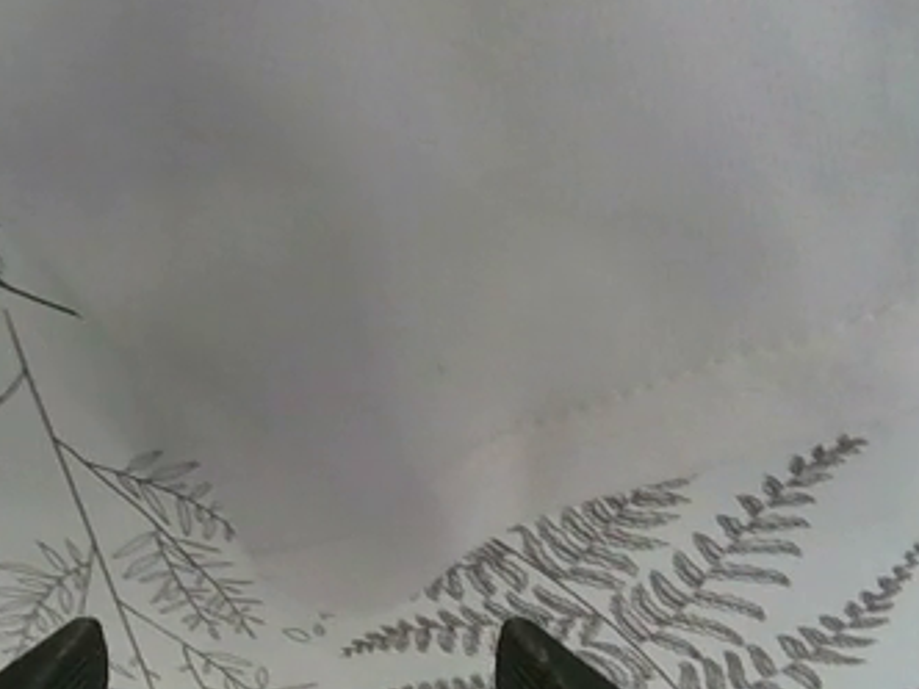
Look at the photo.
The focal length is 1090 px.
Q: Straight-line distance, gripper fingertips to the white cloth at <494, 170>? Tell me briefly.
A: The white cloth at <494, 170> sits 6.5 cm from the gripper's fingertips.
